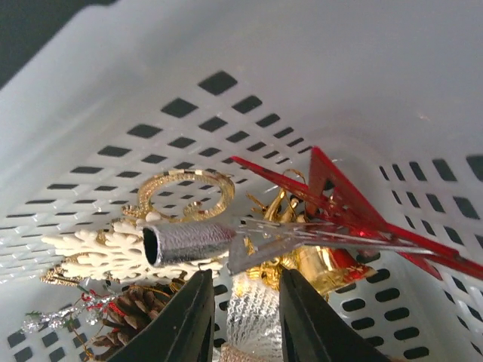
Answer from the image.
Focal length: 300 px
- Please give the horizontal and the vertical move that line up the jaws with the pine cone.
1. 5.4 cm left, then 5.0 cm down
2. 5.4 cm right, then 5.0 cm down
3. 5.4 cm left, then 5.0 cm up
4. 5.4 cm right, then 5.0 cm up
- 1
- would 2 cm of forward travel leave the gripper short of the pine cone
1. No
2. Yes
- 2
